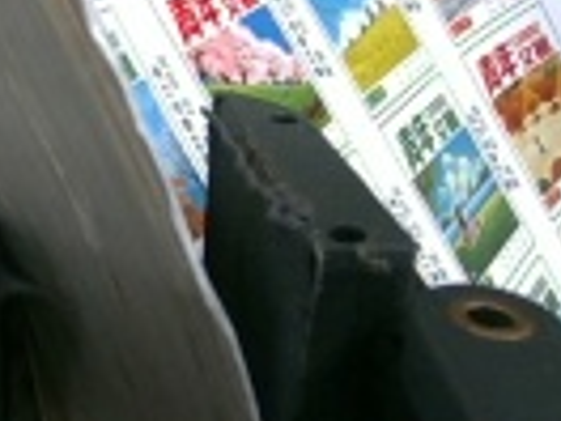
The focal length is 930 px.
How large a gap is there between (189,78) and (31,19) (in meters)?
0.064

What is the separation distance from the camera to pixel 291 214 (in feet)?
0.278

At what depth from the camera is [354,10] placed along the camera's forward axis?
0.600 feet

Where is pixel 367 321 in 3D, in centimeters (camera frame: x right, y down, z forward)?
(0.6, 0.9, 8.1)

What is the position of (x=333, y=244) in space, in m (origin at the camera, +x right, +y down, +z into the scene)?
(0.004, 0.003, 0.079)

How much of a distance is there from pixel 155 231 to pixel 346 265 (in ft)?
0.052

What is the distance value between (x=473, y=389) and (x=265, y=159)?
3.3cm

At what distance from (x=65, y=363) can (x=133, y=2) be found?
2.43 inches

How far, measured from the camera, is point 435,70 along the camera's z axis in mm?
198

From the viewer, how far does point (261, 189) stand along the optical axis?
9.0 centimetres

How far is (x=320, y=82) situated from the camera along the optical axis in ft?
0.571

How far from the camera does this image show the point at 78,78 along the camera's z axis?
0.078 meters

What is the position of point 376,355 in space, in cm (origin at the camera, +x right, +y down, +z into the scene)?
(0.7, 1.2, 8.2)

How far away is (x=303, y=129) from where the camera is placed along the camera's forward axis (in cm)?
10.1

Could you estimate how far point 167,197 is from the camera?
81 mm

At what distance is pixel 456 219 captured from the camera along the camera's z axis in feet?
0.648
